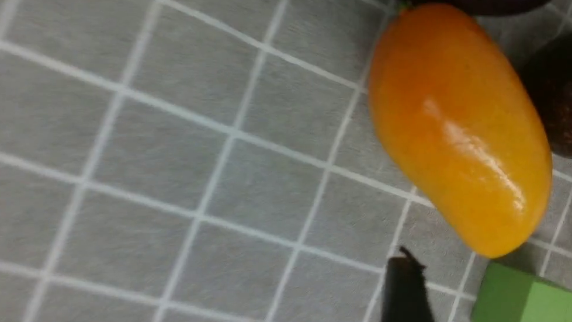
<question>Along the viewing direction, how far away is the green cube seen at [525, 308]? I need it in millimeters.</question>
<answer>Somewhere near 257 mm.</answer>
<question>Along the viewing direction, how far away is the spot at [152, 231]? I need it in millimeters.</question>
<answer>Somewhere near 232 mm.</answer>
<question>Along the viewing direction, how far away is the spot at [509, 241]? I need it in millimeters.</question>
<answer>Somewhere near 221 mm.</answer>
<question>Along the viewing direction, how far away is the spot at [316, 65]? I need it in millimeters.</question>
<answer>Somewhere near 249 mm.</answer>
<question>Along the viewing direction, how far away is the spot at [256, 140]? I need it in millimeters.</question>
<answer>Somewhere near 243 mm.</answer>
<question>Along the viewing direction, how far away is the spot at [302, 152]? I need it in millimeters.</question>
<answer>Somewhere near 251 mm.</answer>
